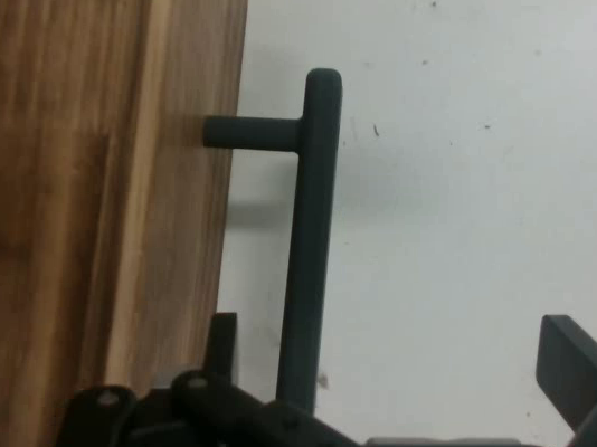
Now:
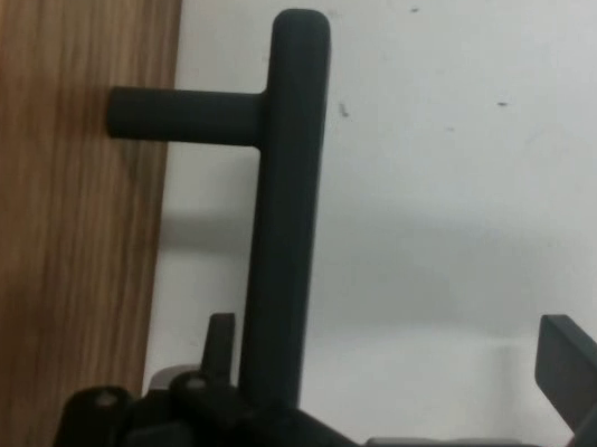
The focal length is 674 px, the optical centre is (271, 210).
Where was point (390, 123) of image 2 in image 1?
[409, 140]
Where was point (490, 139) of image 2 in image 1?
[479, 150]
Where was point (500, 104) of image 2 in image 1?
[486, 127]
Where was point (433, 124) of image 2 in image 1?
[439, 141]
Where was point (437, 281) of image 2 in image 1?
[443, 249]
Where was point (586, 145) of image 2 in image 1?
[546, 155]
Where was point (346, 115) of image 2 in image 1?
[377, 135]
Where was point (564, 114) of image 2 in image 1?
[531, 133]
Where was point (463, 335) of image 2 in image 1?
[461, 287]
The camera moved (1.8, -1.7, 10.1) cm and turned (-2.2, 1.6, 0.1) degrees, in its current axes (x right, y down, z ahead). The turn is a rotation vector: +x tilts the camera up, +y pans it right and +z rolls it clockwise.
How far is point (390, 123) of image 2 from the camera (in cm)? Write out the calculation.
In image 1: (409, 140)
Lens distortion: small
With the camera's turn undone = (409, 140) rotated by (2.2, -1.6, -0.1) degrees = (390, 114)
Parallax in y = 114 - 123 = -9 px, too small to triangulate
Depth ≈ 23.4 cm
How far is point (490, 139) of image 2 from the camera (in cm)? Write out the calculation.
In image 1: (479, 150)
Lens distortion: small
With the camera's turn undone = (479, 150) rotated by (2.2, -1.6, -0.1) degrees = (459, 124)
Parallax in x = 459 - 490 = -31 px
Pixels from centre = 459 - 271 = 188 px
Depth = (focal length × move right - pixels from centre × move ahead) / parallax = (674 × 1.8 - 188 × 10.1) / (-31) = (1213.2 - 1898.8) / (-31) = -685.6 / (-31) = 22.1 cm
